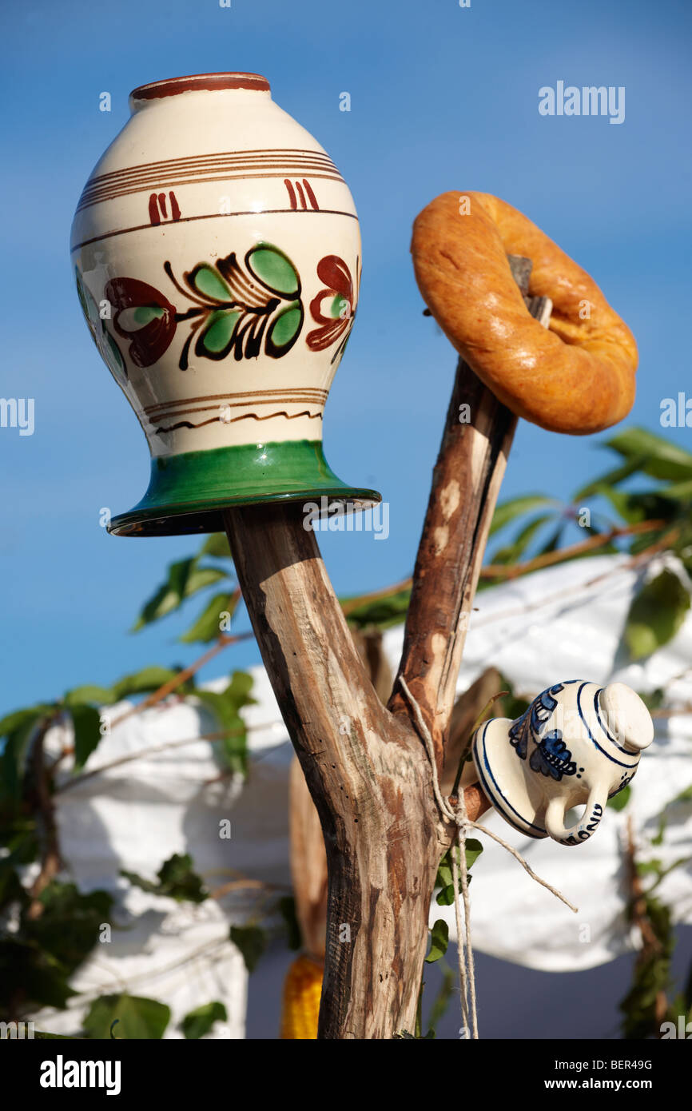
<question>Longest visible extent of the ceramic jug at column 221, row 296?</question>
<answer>21.2 centimetres</answer>
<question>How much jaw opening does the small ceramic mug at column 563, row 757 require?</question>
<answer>6.6 centimetres</answer>
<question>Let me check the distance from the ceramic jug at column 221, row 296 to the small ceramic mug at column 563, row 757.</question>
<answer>27.9 centimetres</answer>
